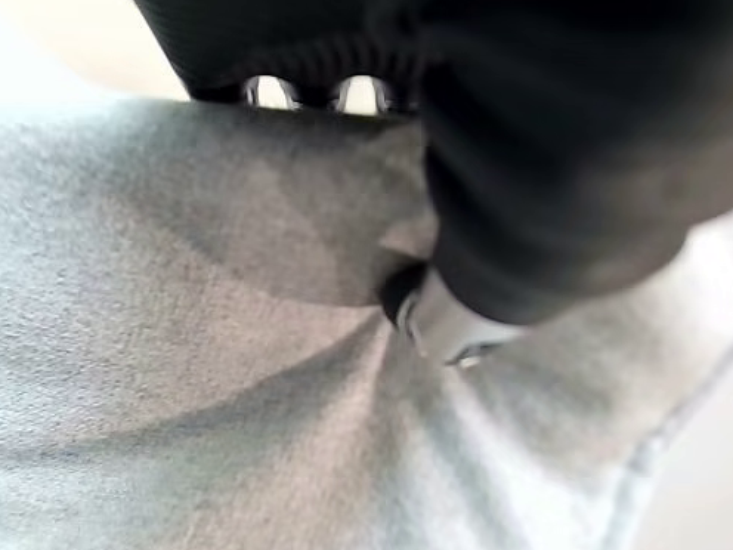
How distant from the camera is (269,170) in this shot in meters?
0.113

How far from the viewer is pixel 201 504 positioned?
111 mm

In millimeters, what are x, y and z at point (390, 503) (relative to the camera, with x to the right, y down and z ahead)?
(6, 60, 119)

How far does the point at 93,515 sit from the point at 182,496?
0.063 feet

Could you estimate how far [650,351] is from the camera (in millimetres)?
139

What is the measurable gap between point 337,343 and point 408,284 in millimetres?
26

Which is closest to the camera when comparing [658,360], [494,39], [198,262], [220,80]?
[494,39]

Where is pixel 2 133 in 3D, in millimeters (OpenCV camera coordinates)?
(-82, -32, 111)

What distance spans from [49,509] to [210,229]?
7.3 centimetres

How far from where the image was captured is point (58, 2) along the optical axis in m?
0.376

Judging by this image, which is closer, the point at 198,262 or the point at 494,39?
the point at 494,39

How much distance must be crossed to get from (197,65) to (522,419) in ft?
0.389

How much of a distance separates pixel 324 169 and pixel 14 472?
0.323 ft

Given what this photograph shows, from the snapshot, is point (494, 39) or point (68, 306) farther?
point (68, 306)

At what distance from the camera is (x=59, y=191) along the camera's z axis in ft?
0.369

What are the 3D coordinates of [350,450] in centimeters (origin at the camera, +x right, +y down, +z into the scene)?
(-0.4, 4.6, 12.1)

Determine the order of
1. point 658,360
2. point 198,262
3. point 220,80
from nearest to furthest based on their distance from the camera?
point 220,80, point 198,262, point 658,360

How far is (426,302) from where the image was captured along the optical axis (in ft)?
0.333

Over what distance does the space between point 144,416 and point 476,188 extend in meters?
0.096

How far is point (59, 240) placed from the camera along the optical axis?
112 millimetres

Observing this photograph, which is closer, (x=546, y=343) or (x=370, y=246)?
(x=370, y=246)

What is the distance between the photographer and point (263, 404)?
0.119 m

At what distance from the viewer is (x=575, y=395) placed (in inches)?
5.26
